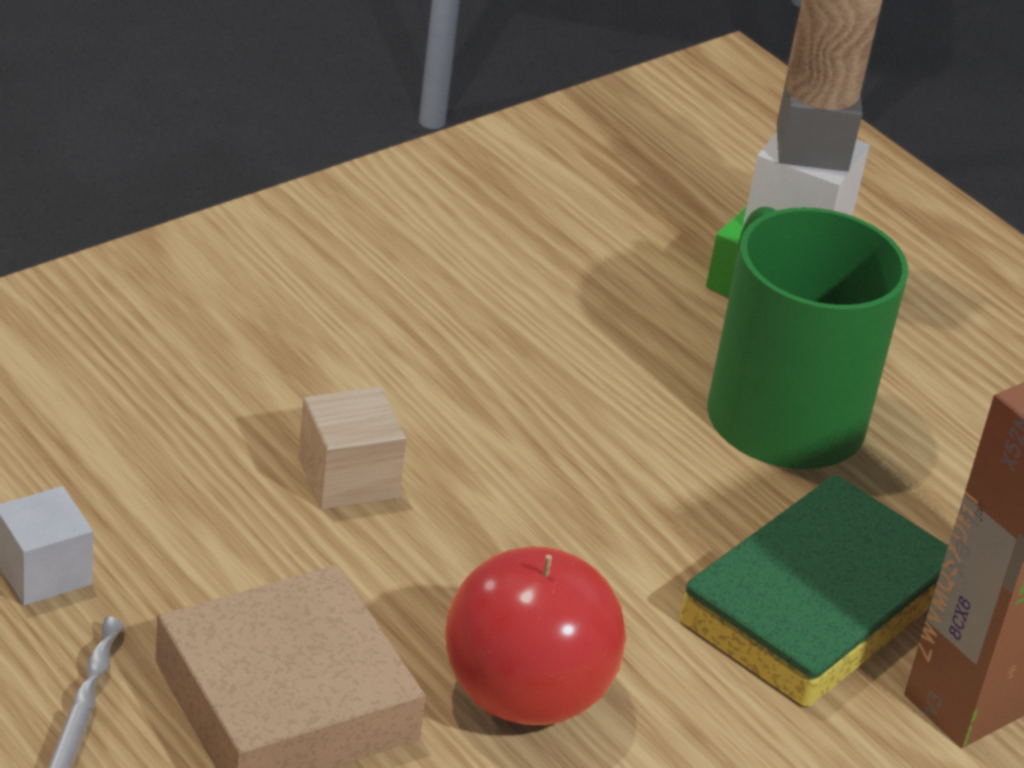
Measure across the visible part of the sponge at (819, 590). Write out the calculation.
Actual size ≈ 7.8 cm
Edges: (765, 524), (872, 654)
Size in pixels = √((872 - 765)² + (654 - 524)²) = 168 px
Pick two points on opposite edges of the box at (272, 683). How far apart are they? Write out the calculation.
Actual size ≈ 9.0 cm
Edges: (184, 708), (394, 649)
Size in pixels = √((394 - 184)² + (708 - 649)²) = 218 px
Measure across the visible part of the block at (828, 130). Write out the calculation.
Actual size ≈ 4.2 cm
Edges: (776, 123), (857, 135)
Size in pixels = √((857 - 776)² + (135 - 123)²) = 82 px
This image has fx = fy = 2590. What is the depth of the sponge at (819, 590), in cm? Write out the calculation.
Depth = focal length × actual size / size in pixels = 2590 × 7.8 / 168 = 120.2 cm
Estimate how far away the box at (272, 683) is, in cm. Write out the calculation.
Depth = focal length × actual size / size in pixels = 2590 × 9.0 / 218 = 106.9 cm
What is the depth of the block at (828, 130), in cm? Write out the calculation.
Depth = focal length × actual size / size in pixels = 2590 × 4.2 / 82 = 132.7 cm
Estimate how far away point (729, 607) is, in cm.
113.1
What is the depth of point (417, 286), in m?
1.32
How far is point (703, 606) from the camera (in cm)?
113.9
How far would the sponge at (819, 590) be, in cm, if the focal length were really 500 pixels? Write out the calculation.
Depth = focal length × actual size / size in pixels = 500 × 7.8 / 168 = 23.2 cm
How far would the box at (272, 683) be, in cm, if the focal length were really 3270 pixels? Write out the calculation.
Depth = focal length × actual size / size in pixels = 3270 × 9.0 / 218 = 135.0 cm
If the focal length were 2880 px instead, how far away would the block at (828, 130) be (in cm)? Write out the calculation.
Depth = focal length × actual size / size in pixels = 2880 × 4.2 / 82 = 147.5 cm
